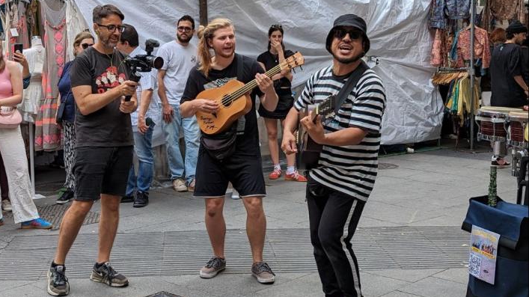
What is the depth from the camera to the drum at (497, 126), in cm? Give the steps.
Opposite edges: (477, 111), (520, 111)
True size across the view ≈ 28.6 cm
Size in pixels = 520 - 477 = 43 px
Focal length ≈ 720 px
Depth = focal length × true size / size in pixels = 720 × 28.6 / 43 = 478.9 cm
